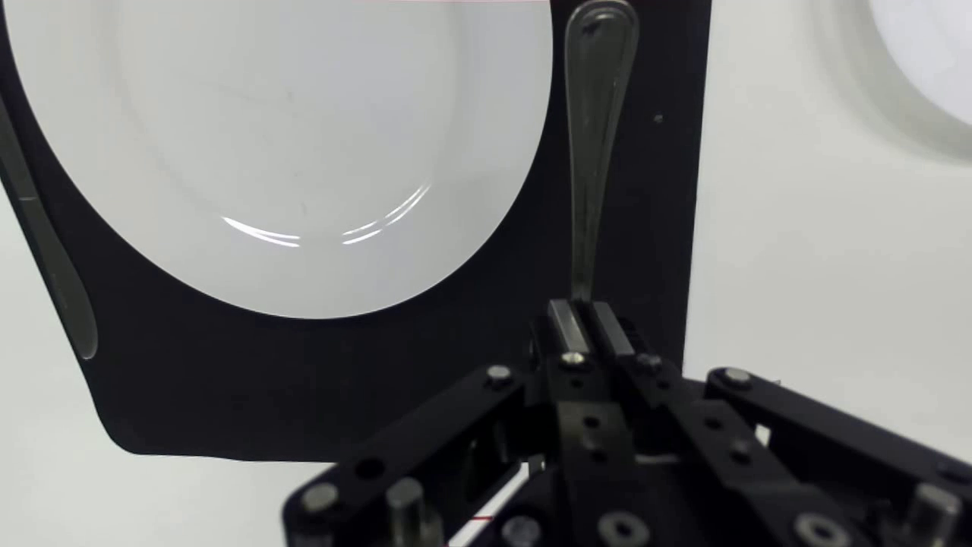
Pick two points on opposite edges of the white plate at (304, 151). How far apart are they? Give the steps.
Real span: about 23.2 cm
Opposite edges: (58, 159), (531, 159)
Span in pixels = 531 - 58 = 473 px
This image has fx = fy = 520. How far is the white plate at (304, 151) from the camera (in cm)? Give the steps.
Distance = focal length * real span / span in pixels = 520 * 23.2 / 473 = 25.5 cm
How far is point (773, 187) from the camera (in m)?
0.246
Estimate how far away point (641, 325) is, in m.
0.281
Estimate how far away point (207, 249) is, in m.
0.272
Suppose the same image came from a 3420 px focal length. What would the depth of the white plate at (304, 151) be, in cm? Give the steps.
Distance = focal length * real span / span in pixels = 3420 * 23.2 / 473 = 167.7 cm
